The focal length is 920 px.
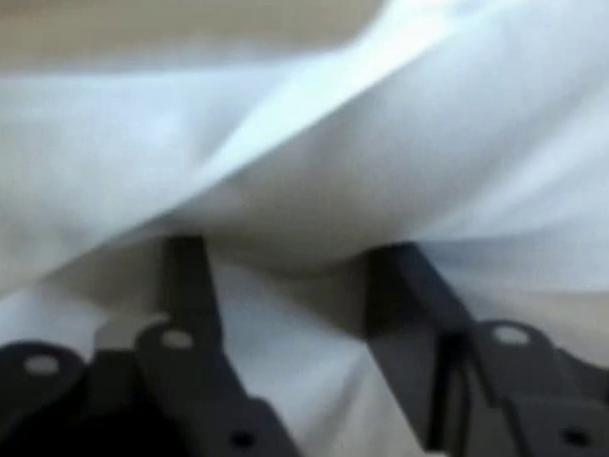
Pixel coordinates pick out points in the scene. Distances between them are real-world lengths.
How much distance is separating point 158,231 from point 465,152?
5.4cm

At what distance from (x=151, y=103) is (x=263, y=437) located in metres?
0.052

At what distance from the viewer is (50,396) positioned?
0.111 metres

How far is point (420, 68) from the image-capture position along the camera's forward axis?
150 mm

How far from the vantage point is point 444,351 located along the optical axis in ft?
0.452

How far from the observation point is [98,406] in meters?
0.119

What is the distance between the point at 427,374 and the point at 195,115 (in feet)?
0.169

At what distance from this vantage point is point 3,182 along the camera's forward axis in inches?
4.98

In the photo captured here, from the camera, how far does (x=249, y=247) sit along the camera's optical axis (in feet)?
0.555

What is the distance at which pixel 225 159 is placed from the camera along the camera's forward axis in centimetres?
13.5

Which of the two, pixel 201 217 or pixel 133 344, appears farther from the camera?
pixel 201 217

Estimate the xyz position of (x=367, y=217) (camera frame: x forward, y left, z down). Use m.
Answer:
(0.163, -0.010, -0.002)

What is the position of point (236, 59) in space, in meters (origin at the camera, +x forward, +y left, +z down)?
(0.127, 0.009, -0.024)

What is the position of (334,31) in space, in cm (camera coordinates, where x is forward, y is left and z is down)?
(12.8, -0.4, -2.7)

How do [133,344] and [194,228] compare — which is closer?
[133,344]

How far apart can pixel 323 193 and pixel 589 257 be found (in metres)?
0.048

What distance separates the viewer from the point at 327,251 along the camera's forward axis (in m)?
0.170

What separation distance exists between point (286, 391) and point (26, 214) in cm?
7.0

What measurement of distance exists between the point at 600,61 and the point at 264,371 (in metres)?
0.080

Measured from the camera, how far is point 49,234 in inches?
5.18

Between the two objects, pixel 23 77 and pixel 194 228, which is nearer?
pixel 23 77
